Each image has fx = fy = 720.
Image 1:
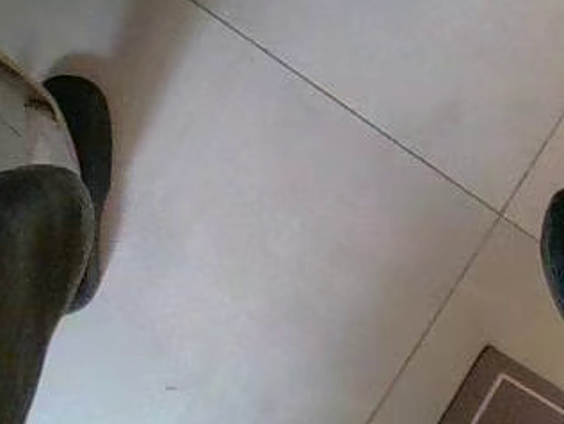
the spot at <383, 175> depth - 0.631m.
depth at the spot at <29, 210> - 0.082m.
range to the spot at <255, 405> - 0.641m.
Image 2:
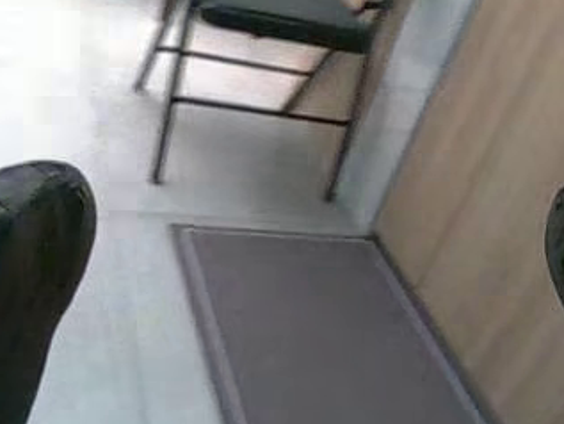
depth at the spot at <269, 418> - 1.088m.
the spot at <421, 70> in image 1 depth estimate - 0.622m.
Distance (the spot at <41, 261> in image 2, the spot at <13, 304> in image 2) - 0.009m.
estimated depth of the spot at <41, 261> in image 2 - 0.084m.
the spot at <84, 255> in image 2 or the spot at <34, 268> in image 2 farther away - The spot at <84, 255> in image 2.
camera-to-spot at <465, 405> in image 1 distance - 0.666m.
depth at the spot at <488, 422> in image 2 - 1.209m.
